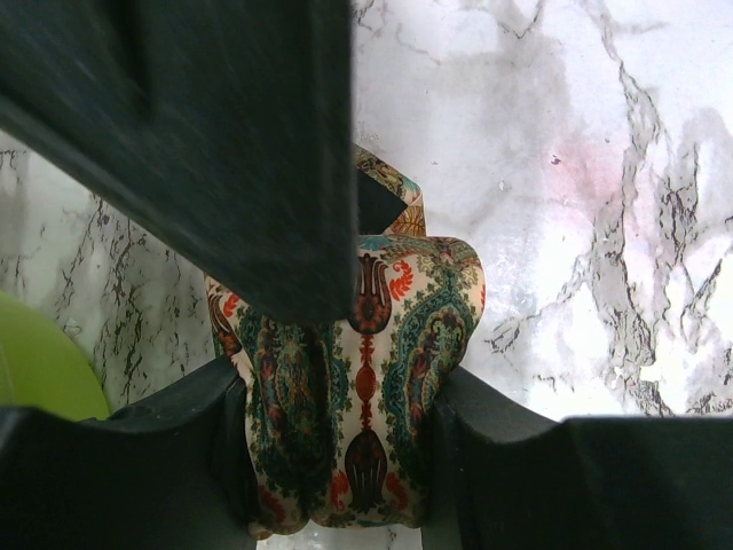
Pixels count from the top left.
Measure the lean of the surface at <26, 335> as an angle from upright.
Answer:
7 deg
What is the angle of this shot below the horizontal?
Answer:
80 deg
